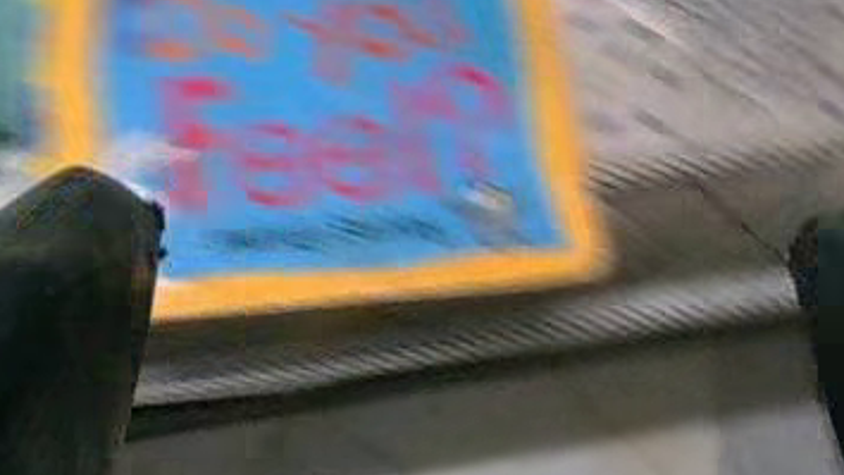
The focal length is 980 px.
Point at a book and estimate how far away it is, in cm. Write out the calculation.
Position in the image: (318, 48)
Endpoints: (53, 65), (554, 22)
Size in pixels = √((554 − 53)² + (65 − 22)²) = 503 px
Actual size ≈ 15.2 cm
Depth = focal length × actual size ÷ size in pixels = 980 × 15.2 ÷ 503 = 29.6 cm
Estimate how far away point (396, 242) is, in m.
0.276
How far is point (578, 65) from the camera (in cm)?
31.8
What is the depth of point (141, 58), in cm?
28.4
